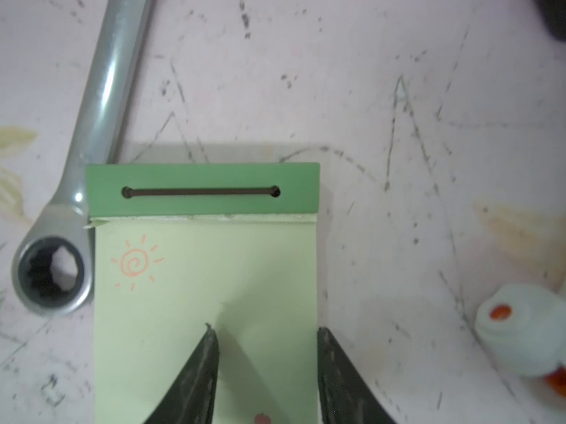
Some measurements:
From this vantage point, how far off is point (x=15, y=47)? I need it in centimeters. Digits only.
10.3
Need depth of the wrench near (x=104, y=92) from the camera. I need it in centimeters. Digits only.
10.3
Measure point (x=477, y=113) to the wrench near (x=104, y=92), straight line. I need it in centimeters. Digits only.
17.3
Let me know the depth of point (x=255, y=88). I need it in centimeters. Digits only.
10.9
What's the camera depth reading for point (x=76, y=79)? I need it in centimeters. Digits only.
10.4
